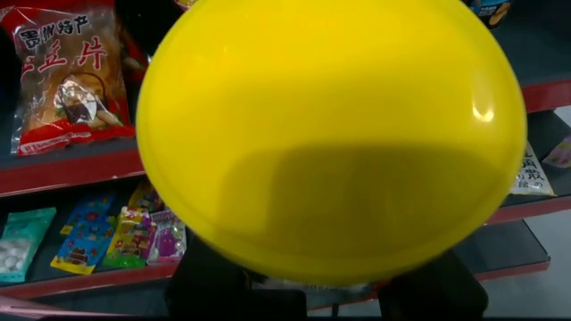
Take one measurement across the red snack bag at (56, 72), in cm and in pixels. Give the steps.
True size ≈ 14.0 cm
Edge pixels: (22, 76), (120, 67)
Size in the image = √((120 - 22)² + (76 - 67)²) = 98 px
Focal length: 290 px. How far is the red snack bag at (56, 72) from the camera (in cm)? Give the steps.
Depth = focal length · true size / size in the image = 290 · 14.0 / 98 = 41.4 cm
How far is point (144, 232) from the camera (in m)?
0.761
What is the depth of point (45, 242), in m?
0.786
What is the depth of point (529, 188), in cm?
73.6
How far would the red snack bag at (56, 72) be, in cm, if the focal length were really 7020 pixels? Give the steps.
Depth = focal length · true size / size in the image = 7020 · 14.0 / 98 = 1002.9 cm
